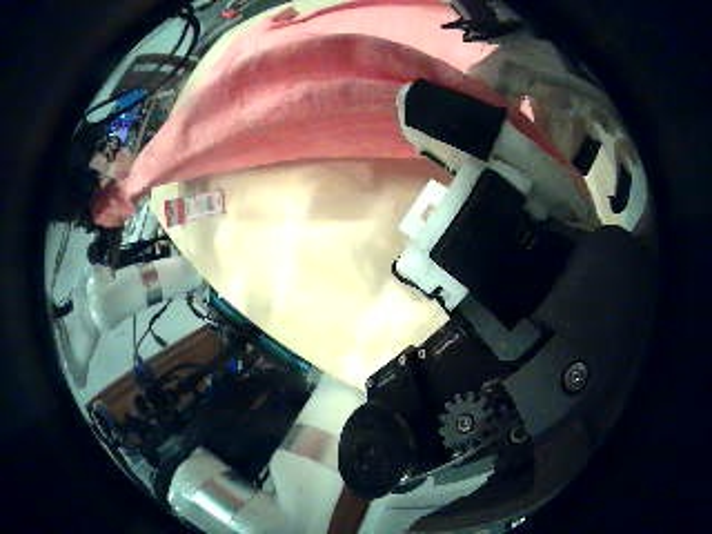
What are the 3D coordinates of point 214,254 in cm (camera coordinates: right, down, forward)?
(-23.5, -1.4, 23.8)

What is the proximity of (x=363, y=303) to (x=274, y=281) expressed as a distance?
0.119m

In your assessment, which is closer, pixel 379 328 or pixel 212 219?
pixel 379 328

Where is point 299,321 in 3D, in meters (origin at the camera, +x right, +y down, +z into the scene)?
(-0.069, 0.079, 0.211)

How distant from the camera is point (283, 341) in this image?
23.2cm

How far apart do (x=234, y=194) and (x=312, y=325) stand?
0.211 meters

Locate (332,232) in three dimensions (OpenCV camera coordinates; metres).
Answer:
(-0.019, -0.031, 0.168)

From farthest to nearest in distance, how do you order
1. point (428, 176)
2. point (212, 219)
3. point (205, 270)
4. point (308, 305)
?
1. point (205, 270)
2. point (212, 219)
3. point (308, 305)
4. point (428, 176)

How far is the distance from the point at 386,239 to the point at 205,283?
0.438 metres

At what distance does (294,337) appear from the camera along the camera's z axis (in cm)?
22.2

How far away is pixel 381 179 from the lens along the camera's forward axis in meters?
0.142

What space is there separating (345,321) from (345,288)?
1.68 inches

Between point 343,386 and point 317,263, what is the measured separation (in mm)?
190

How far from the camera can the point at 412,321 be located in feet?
0.543

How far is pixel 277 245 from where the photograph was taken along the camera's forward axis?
0.192 meters

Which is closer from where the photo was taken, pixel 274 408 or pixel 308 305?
pixel 308 305

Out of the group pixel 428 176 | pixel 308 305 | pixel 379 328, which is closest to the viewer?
pixel 428 176

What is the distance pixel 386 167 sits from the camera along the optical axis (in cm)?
13.8

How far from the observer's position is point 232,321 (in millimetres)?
349

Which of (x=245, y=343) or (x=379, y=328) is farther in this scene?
(x=245, y=343)

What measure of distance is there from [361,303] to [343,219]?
9.0 centimetres

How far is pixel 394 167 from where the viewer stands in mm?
136

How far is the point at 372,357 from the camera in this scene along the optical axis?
19.2cm
